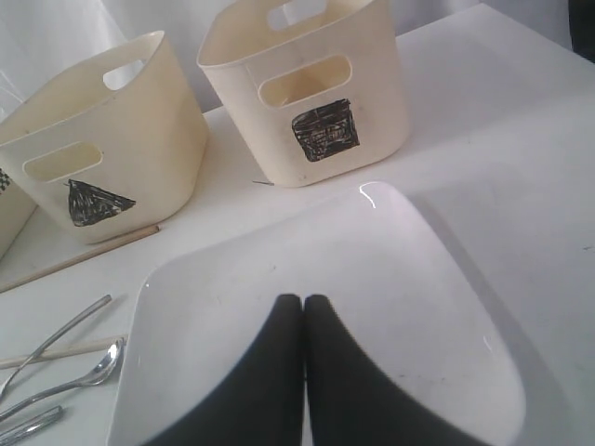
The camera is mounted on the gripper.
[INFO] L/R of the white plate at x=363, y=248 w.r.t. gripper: right
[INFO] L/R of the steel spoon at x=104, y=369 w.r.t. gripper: left
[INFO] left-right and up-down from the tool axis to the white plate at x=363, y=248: right: 0.05 m, down: 0.09 m
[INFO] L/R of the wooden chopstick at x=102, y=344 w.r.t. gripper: left
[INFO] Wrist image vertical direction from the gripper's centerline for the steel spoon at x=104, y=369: down
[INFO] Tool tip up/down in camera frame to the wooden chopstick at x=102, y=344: down
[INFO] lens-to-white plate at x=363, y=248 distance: 0.37 m
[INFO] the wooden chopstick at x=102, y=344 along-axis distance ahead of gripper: 0.23 m
